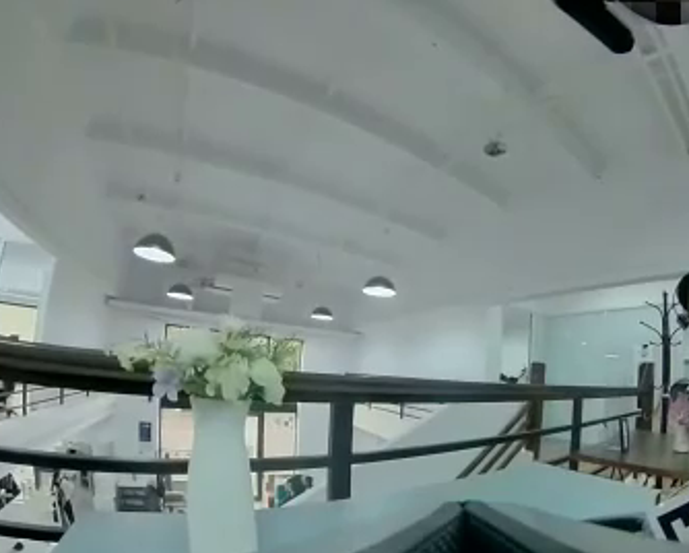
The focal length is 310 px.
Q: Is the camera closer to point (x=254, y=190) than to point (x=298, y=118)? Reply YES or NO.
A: NO
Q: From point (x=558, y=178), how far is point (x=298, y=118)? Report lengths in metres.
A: 3.20
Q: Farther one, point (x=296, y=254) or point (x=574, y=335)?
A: point (x=296, y=254)
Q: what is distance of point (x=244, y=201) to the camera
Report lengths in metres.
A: 5.27
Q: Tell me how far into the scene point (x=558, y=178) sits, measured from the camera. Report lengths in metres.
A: 3.41
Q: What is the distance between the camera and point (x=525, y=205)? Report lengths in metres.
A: 3.97
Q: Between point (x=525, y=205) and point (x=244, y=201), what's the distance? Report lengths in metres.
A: 4.24
